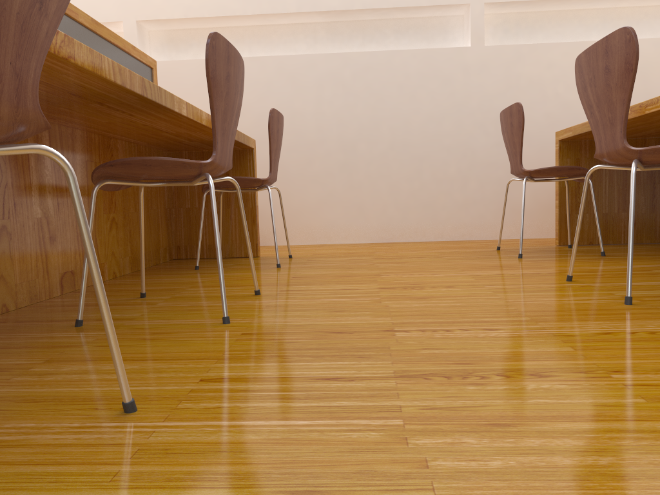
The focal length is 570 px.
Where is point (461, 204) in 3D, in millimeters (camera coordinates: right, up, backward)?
(839, 273, -3639)

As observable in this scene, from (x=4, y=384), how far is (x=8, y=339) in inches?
14.6

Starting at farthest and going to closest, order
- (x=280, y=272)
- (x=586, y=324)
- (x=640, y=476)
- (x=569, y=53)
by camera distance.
(x=569, y=53), (x=280, y=272), (x=586, y=324), (x=640, y=476)

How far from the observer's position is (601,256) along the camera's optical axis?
8.17 feet

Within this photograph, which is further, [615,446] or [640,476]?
[615,446]

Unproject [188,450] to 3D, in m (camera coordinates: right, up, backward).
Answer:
(-0.16, -0.23, -0.66)

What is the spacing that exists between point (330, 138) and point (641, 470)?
322 centimetres

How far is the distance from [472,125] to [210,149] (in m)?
1.68

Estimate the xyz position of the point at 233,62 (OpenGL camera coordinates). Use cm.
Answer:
(-25, 48, -147)

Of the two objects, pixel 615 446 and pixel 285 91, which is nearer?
pixel 615 446

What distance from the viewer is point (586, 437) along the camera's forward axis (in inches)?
25.9

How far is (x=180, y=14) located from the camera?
363cm

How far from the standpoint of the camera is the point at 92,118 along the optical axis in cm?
176

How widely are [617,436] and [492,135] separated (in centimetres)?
315

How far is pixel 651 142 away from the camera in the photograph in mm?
2984

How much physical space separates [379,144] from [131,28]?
1.76 metres

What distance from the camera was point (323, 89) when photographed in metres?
3.63

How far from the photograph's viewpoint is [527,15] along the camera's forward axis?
3.73m

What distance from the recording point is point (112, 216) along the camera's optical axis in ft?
7.46

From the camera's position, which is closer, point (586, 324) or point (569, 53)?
point (586, 324)

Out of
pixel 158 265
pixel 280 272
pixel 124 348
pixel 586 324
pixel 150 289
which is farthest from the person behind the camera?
pixel 158 265

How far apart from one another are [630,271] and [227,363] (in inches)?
40.5

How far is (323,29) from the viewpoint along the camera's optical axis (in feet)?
12.5
